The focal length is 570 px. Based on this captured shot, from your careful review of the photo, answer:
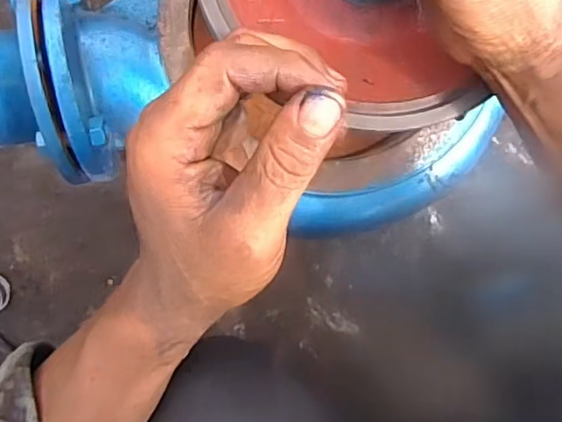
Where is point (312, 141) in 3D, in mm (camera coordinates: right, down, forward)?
(11, -27, 213)

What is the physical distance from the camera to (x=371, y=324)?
0.750m

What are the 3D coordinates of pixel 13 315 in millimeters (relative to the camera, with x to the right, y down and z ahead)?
(-323, 119, 691)

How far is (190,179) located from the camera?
0.224 meters

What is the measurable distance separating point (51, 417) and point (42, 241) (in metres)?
0.435

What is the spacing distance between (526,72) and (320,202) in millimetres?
264

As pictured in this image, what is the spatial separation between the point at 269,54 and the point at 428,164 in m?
0.333

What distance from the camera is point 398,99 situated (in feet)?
1.042

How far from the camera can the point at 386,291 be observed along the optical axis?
0.745 meters

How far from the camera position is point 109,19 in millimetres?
495

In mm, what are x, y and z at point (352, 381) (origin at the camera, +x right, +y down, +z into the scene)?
(82, 196, 748)

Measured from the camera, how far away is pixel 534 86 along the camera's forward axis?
10.48 inches

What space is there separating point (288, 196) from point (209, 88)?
0.051 metres

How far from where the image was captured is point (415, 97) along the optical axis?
1.045 feet

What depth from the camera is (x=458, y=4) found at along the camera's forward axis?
23.2cm

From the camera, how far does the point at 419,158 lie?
513 millimetres
